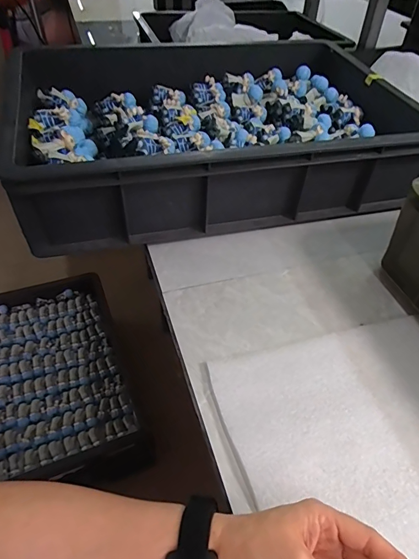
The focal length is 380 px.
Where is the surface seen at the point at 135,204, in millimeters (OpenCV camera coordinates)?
(-89, -89, 464)

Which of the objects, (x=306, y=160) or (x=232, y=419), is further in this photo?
(x=306, y=160)

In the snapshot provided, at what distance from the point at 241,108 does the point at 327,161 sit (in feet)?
0.80

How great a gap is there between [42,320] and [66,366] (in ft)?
0.65

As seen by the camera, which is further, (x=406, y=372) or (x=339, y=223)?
(x=339, y=223)

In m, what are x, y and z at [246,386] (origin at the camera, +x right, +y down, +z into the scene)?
(0.037, 0.108, 0.367)

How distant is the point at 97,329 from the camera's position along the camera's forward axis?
1111mm

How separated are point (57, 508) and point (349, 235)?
1.620 feet

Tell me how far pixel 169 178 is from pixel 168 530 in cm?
35.4

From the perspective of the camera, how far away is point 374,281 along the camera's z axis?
49.1 centimetres

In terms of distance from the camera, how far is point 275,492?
29.5cm

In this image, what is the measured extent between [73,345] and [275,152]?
0.84 metres

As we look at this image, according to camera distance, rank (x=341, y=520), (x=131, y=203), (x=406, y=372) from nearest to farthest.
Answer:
1. (x=341, y=520)
2. (x=406, y=372)
3. (x=131, y=203)

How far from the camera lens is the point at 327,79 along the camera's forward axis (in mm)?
732

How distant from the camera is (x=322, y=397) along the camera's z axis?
0.36 meters

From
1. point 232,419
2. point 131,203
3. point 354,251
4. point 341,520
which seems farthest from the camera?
point 354,251

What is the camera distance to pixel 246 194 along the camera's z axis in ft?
1.65

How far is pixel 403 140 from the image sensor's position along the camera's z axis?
506 mm

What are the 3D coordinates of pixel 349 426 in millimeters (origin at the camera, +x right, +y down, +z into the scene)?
(132, 139, 341)

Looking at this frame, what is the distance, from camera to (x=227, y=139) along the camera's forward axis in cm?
57.2

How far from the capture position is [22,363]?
101.4 centimetres

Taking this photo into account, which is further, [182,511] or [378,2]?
[378,2]

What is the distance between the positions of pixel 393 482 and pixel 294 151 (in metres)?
0.37
